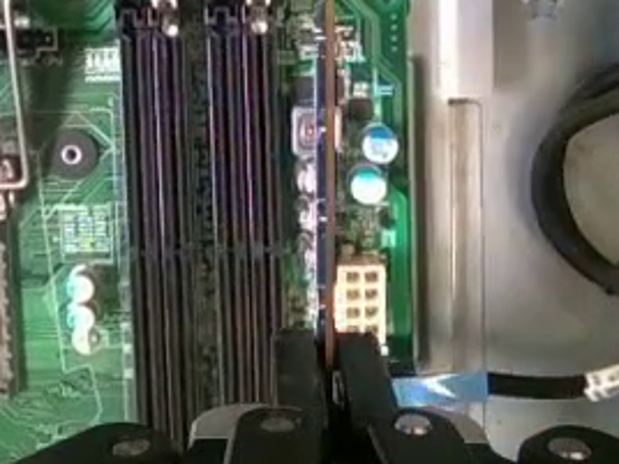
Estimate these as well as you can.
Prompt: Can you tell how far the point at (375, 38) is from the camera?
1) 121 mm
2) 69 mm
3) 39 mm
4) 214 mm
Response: 4

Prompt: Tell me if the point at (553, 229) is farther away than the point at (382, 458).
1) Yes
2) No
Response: 1

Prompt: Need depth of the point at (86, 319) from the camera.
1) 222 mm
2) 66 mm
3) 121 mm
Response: 1

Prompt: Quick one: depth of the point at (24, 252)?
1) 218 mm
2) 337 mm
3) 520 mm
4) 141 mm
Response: 1

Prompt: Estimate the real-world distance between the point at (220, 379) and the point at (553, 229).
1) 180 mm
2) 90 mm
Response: 2

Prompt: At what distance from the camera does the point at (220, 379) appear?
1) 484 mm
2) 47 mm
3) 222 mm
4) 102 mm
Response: 3

